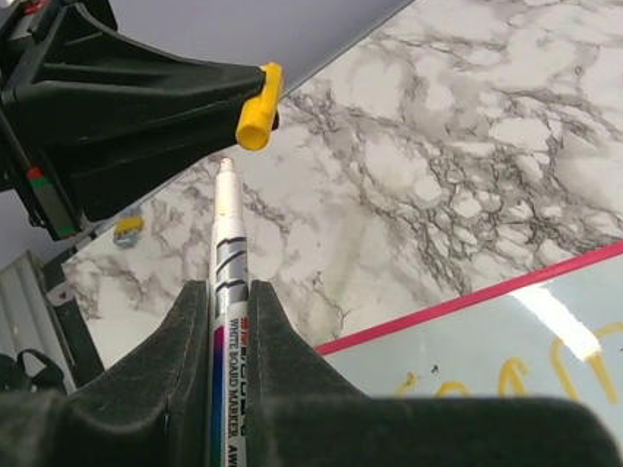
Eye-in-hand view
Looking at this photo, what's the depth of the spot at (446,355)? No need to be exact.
~29 centimeters
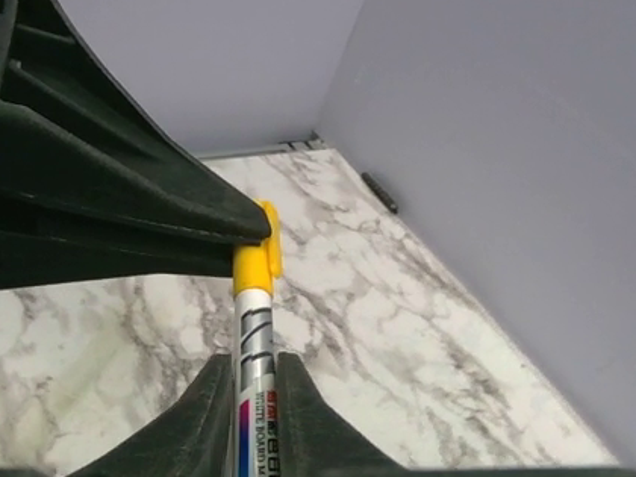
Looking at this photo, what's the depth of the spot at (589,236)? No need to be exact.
~63 centimeters
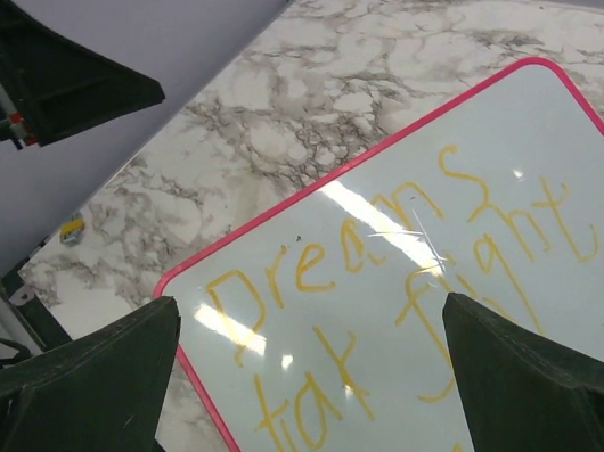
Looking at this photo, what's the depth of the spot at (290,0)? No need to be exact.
~84 centimeters
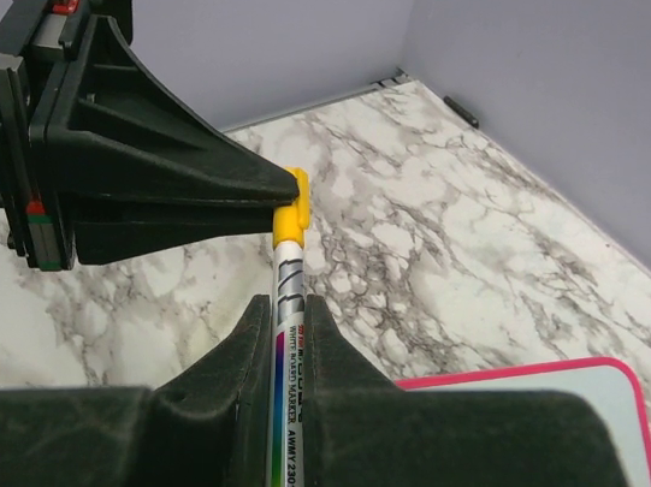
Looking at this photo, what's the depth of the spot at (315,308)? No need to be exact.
~13 centimeters
